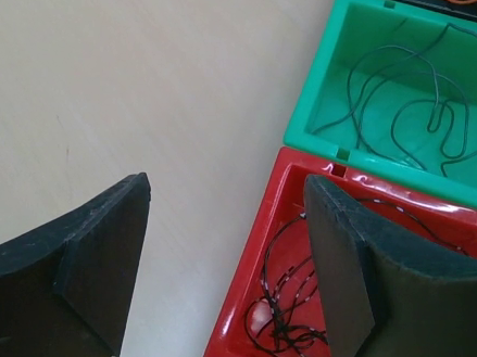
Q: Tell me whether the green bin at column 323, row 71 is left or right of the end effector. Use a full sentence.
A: To bring the tool in line with the green bin at column 323, row 71, nudge it right.
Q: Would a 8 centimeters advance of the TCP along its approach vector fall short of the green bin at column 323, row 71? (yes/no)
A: Yes.
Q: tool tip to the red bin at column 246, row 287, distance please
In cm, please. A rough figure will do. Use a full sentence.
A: The gap between the jaw tips and the red bin at column 246, row 287 is about 9 centimeters.
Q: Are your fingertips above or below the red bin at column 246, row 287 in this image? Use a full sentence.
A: In the image, the fingertips are above the red bin at column 246, row 287.
